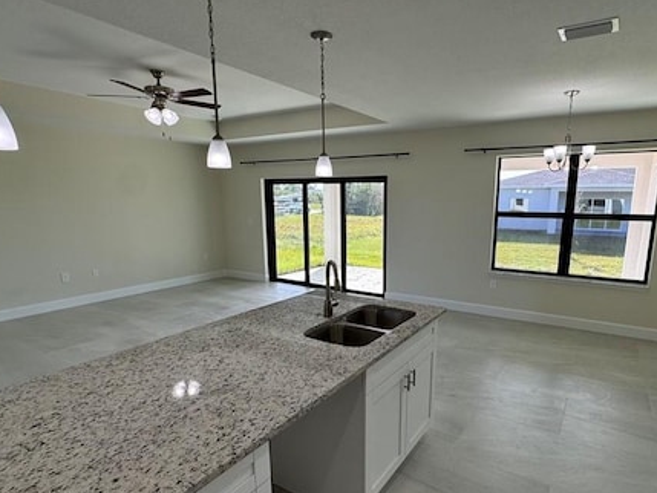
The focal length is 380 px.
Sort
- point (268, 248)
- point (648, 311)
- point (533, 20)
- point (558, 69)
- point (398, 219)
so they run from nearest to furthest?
1. point (533, 20)
2. point (558, 69)
3. point (648, 311)
4. point (398, 219)
5. point (268, 248)

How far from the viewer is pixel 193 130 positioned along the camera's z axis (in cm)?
658

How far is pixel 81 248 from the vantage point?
6.04 meters

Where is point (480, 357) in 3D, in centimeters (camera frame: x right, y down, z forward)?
(159, 116, 372)

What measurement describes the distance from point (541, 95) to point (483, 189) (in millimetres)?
1595

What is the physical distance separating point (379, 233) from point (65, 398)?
503 cm

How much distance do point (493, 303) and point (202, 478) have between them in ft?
15.8

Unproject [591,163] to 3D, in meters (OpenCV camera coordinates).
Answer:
(3.15, -0.98, 4.29)

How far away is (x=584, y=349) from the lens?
12.4ft

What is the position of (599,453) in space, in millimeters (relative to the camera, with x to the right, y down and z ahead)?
(1758, 1344, 2181)

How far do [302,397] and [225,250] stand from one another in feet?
22.9

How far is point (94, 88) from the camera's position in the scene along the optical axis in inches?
189

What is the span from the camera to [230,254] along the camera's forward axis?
7.97 m

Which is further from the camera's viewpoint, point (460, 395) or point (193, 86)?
point (193, 86)

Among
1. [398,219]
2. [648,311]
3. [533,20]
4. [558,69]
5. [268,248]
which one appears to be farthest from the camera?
[268,248]

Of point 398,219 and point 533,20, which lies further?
point 398,219

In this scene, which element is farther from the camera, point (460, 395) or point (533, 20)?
point (460, 395)

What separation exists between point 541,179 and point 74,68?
5184 mm

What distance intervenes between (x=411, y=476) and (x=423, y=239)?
12.5 ft

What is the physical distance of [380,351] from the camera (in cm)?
174

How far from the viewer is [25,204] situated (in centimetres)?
550

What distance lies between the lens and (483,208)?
196 inches

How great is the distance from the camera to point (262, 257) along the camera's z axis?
748cm
